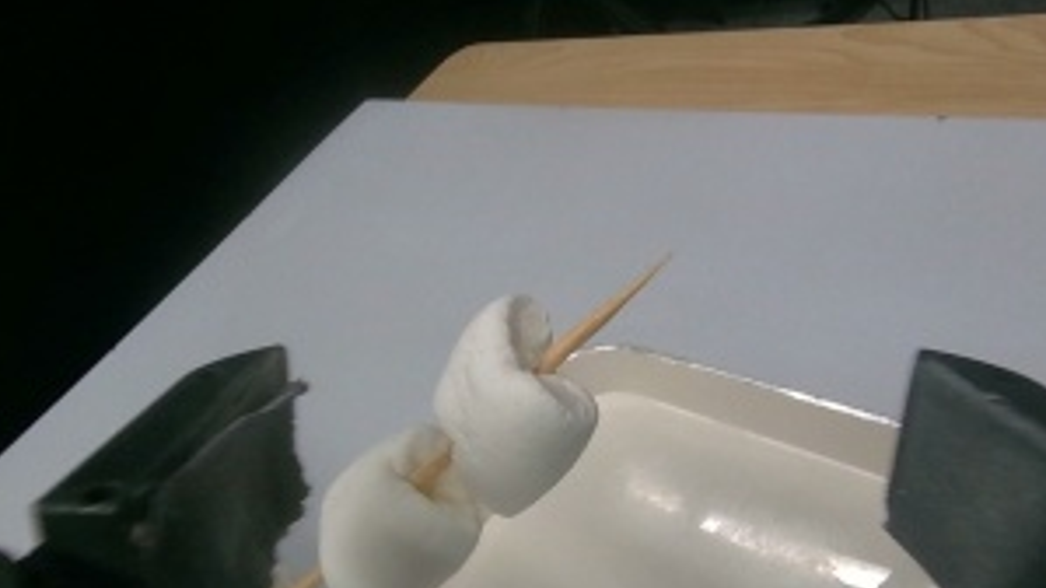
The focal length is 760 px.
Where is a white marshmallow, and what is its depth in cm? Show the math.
Position in the image: (397, 540)
Endpoints: (323, 560), (461, 491)
Size in pixels = sqrt((461 - 323)^2 + (560 - 491)^2) = 154 px
True size: about 2.3 cm
Distance from the camera = focal length * true size / size in pixels = 760 * 2.3 / 154 = 11.4 cm
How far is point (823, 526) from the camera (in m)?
0.21
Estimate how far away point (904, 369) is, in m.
0.23
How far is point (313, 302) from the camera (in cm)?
40.4
